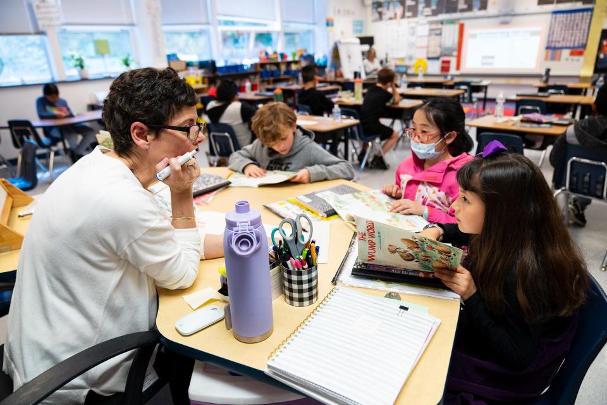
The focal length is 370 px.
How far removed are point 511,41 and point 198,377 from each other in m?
9.62

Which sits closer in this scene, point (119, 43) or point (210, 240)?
point (210, 240)

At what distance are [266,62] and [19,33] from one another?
4.56 metres

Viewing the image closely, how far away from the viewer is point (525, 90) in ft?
27.3

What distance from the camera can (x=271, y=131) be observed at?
212 cm

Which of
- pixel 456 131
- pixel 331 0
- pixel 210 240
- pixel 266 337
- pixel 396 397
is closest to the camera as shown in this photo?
pixel 396 397

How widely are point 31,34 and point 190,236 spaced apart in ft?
20.7

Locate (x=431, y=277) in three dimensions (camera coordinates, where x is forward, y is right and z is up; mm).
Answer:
(1115, 382, -224)

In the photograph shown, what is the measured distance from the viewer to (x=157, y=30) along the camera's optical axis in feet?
22.1

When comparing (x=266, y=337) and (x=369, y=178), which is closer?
(x=266, y=337)

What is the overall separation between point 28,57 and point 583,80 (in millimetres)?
10067

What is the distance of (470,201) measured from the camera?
1.10 meters

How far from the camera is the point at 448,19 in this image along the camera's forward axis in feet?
29.1

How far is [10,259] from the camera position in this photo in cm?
141

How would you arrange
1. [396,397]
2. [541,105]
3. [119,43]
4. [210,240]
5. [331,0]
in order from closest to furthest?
1. [396,397]
2. [210,240]
3. [541,105]
4. [119,43]
5. [331,0]

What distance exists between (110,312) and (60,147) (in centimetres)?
626

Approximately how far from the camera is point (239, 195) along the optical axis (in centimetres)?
192

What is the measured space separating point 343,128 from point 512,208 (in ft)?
11.1

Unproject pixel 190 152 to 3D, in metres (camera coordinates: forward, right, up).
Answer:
(1.20, -0.36, 0.16)

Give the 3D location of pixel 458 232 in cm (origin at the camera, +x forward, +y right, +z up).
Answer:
(140, 58, -11)

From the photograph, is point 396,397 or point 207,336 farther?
point 207,336

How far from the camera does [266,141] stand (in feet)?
7.13

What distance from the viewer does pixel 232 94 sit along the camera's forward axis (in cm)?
401
